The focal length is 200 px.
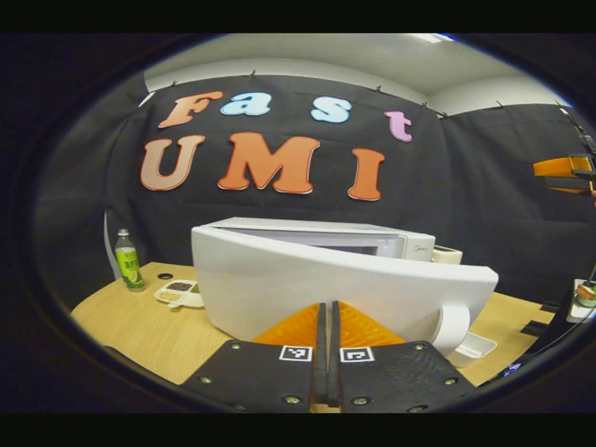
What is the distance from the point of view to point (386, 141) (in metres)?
0.827

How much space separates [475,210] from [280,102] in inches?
47.24

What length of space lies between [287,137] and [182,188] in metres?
0.501

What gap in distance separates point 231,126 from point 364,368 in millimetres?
922

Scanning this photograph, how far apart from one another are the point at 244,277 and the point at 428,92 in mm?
2250

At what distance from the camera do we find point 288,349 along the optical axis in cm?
7.9

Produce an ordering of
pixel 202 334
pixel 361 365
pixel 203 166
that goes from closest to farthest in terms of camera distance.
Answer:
pixel 361 365
pixel 202 334
pixel 203 166

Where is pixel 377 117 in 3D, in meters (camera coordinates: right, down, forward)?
(0.386, -0.626, 0.822)

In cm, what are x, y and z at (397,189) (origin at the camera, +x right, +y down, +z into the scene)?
(46.5, -19.0, 84.5)

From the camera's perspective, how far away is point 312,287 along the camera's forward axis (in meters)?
0.181

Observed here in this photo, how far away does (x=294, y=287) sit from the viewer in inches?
7.54

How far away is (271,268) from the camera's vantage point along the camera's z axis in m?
0.201

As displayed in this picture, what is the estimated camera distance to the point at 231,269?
23.6cm

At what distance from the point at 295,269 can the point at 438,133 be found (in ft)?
4.238

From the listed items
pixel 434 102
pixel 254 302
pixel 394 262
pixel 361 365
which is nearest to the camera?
pixel 361 365

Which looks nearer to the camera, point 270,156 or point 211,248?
point 211,248

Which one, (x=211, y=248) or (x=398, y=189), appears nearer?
(x=211, y=248)

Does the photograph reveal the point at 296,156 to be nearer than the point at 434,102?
Yes

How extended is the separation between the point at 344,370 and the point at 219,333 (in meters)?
0.362

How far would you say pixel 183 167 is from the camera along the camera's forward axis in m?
0.714

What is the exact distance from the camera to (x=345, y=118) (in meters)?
0.804

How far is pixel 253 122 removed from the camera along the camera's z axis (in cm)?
74.7

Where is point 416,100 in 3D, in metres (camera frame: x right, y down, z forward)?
(1.024, -1.302, 1.247)
